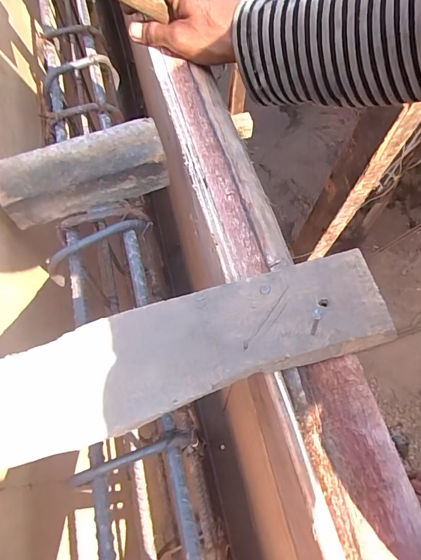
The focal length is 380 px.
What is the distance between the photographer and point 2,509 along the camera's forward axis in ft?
0.80

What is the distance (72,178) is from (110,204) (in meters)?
0.04

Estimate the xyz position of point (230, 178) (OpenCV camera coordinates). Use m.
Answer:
(0.017, -0.086, 0.322)

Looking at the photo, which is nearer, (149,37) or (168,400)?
(168,400)

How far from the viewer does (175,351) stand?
0.24 meters

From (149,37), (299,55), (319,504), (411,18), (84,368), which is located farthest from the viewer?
(149,37)

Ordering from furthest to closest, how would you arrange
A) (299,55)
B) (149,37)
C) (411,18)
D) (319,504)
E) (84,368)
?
(149,37), (299,55), (411,18), (84,368), (319,504)

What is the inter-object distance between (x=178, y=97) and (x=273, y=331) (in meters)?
0.25

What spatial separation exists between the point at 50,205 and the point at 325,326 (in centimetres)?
25.9

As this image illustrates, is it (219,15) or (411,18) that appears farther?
(219,15)

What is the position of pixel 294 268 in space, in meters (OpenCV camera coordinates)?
(0.060, -0.008, 0.269)

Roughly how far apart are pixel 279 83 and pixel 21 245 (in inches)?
11.69

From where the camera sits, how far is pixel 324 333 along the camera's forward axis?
0.826ft

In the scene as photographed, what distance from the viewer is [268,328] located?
0.25 metres

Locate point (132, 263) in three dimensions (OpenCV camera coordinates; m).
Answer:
(-0.070, -0.014, 0.335)

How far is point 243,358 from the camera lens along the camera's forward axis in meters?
0.24

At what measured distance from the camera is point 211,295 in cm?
26.3

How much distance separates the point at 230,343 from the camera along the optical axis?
0.814 feet

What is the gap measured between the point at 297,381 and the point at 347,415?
1.46 inches

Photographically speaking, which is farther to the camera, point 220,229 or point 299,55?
point 299,55

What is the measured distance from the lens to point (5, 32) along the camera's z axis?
479 millimetres

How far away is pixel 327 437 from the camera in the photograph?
23.8 cm

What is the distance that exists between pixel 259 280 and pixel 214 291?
33mm
